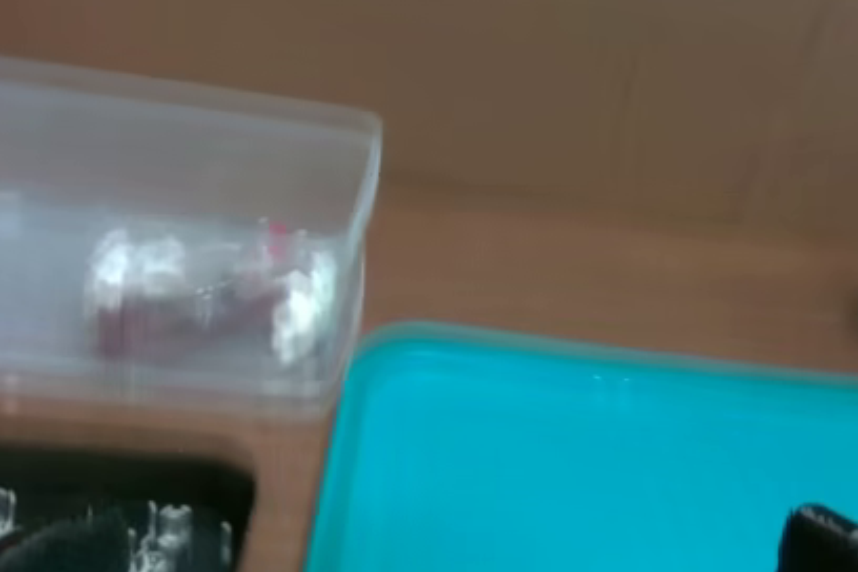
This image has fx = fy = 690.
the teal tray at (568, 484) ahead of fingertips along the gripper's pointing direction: 0.21 meters
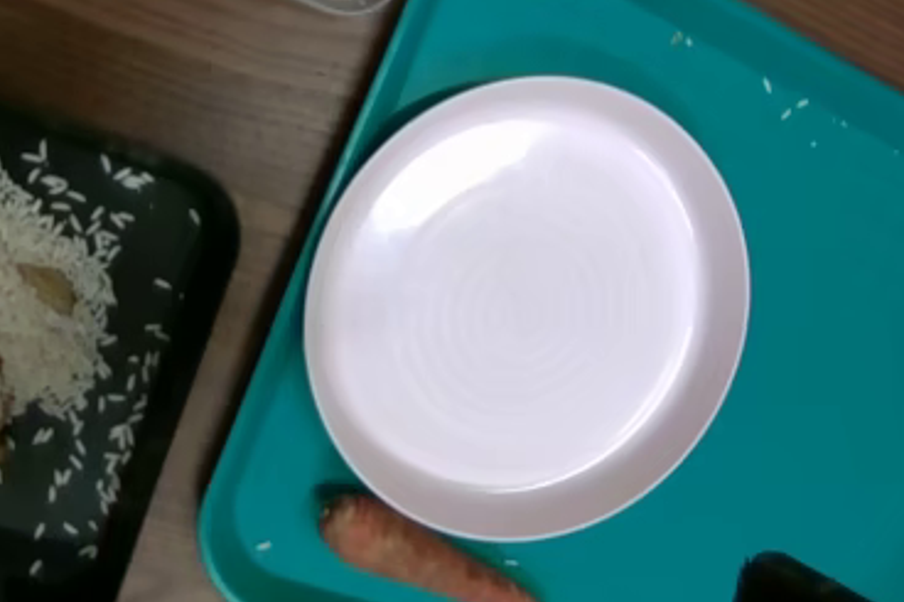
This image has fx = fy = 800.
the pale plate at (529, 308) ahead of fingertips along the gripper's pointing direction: 0.23 meters
